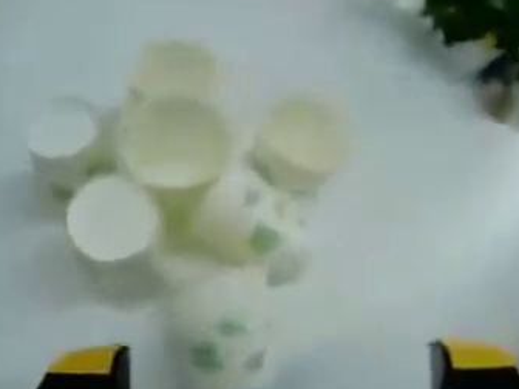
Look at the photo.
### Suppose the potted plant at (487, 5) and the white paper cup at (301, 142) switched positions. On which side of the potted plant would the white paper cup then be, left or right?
right

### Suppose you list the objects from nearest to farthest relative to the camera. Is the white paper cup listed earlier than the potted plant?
yes

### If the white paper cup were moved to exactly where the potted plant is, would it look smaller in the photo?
yes

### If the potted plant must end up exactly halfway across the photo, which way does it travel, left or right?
left

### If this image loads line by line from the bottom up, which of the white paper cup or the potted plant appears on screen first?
the white paper cup

